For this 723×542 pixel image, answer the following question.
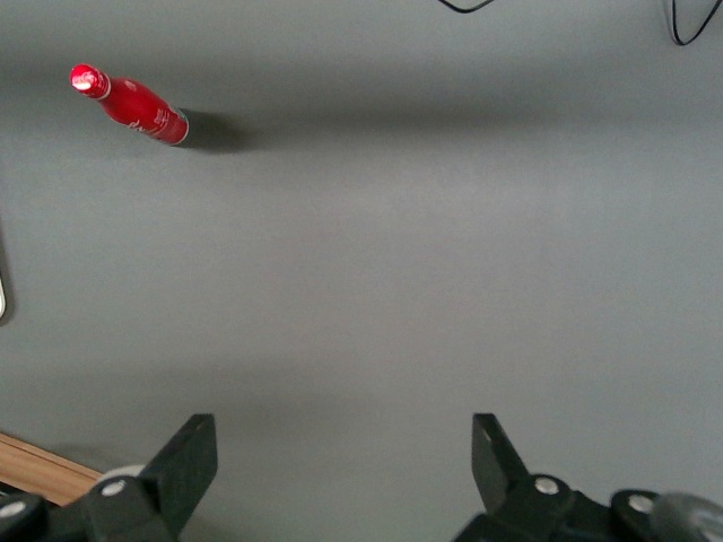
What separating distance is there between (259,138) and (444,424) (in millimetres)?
467

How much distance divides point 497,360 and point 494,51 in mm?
411

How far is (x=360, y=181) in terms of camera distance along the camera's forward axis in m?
0.59

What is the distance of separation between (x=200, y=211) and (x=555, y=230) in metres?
0.47

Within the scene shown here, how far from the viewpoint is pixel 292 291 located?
0.60m

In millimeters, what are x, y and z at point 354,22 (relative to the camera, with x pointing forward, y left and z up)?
(559, 18, 305)

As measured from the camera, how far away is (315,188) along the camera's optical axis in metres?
0.59

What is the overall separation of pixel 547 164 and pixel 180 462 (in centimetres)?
58.6

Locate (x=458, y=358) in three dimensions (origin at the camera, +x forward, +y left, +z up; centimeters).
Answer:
(62.8, -12.6, -12.8)

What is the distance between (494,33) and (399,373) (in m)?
0.46

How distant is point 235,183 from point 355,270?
19.3 cm

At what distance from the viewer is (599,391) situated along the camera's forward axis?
0.65m

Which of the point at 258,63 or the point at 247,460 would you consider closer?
the point at 258,63

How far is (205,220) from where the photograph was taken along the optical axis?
587 mm

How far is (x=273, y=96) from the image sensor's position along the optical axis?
569 millimetres

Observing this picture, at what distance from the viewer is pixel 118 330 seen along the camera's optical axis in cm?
60.4

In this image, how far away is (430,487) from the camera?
2.150ft

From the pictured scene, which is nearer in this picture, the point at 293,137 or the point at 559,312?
the point at 293,137

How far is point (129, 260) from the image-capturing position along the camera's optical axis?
0.59 m

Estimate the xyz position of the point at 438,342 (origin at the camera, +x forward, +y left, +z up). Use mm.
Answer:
(624, -98, -105)
